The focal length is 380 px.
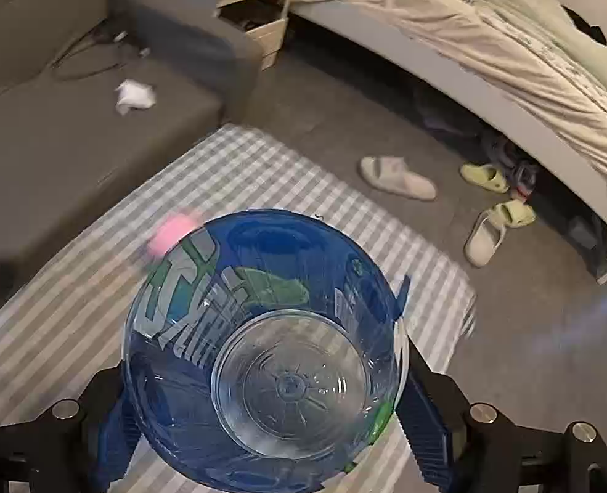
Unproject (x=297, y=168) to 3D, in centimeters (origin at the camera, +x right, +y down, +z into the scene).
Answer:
(-0.7, -10.1, 48.5)

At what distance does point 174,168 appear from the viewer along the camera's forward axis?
1.399ft

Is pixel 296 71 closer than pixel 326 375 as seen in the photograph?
No

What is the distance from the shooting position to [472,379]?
963 millimetres

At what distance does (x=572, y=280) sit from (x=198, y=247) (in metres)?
1.70

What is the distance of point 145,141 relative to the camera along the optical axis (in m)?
0.71

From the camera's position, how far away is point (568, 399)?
1.00 meters

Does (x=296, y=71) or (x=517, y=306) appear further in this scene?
(x=296, y=71)

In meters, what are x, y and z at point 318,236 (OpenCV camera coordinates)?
(0.004, -0.003, 0.097)

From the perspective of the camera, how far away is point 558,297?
1238 millimetres

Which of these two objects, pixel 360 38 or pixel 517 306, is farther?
pixel 360 38

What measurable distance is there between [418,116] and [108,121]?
1.33 m

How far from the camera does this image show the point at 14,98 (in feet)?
2.21

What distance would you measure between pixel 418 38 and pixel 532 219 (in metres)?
0.87

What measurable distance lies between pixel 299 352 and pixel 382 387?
22mm

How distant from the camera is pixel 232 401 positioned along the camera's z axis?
84mm

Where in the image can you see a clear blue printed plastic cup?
[264,352]

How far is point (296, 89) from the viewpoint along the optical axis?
4.837ft
